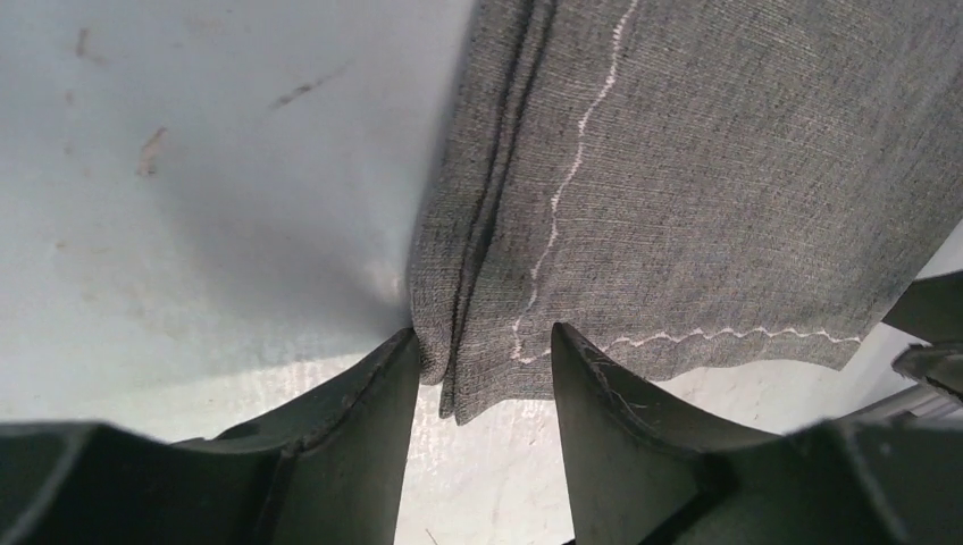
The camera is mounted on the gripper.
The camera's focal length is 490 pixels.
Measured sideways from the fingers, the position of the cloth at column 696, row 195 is 7.6 cm right.
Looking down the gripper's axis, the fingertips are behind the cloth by 4.8 cm.
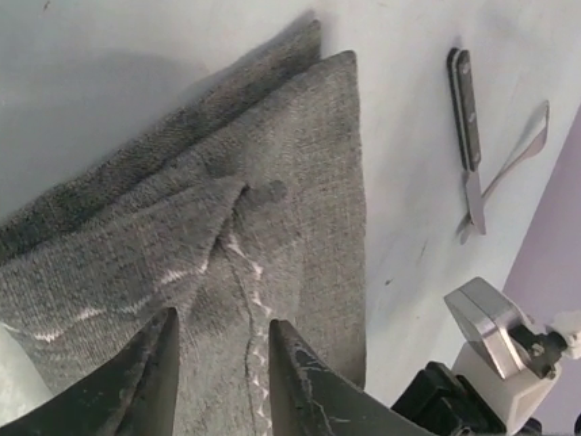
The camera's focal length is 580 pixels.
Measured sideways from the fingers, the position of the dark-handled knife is 12.8 cm right.
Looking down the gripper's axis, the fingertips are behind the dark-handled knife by 20.5 cm.
